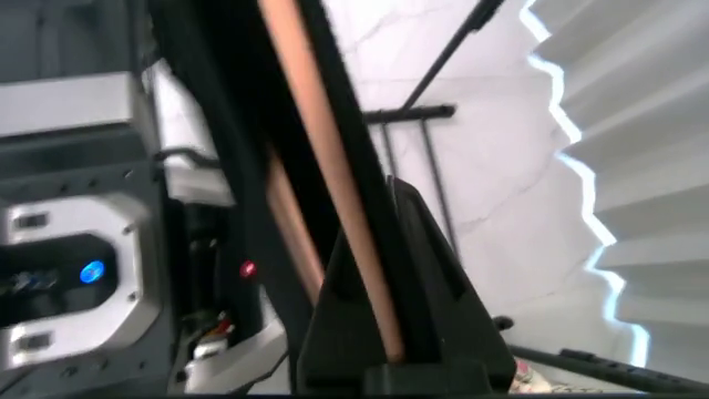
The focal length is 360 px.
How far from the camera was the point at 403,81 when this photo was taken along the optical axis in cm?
119.8

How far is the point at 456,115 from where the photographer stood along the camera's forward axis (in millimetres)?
1216

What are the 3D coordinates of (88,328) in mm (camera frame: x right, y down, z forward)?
(-226, 110, 301)

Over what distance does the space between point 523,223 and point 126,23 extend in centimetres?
116.4

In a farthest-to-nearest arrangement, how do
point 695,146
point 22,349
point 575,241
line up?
point 575,241 > point 695,146 > point 22,349

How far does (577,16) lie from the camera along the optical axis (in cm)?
113.7

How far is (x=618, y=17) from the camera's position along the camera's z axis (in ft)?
3.45

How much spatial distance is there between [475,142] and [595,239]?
52.1cm

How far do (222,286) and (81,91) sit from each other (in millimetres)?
539

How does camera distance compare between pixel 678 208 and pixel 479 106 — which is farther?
pixel 479 106

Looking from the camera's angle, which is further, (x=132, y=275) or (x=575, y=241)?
(x=575, y=241)

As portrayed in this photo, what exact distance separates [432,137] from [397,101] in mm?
167

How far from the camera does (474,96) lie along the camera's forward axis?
49.08 inches

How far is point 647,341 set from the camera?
3.629 feet

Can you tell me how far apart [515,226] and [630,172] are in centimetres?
36.2

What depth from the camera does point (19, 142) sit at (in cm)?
31.2

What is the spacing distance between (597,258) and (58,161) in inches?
55.06

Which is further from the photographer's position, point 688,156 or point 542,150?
point 542,150

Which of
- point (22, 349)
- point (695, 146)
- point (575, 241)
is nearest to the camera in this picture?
point (22, 349)

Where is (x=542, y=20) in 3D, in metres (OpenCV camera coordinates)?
(0.695, -0.656, 1.295)

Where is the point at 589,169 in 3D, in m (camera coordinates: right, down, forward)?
(0.802, -0.103, 1.196)

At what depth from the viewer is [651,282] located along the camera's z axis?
3.380ft

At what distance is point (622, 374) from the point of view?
21.08 inches
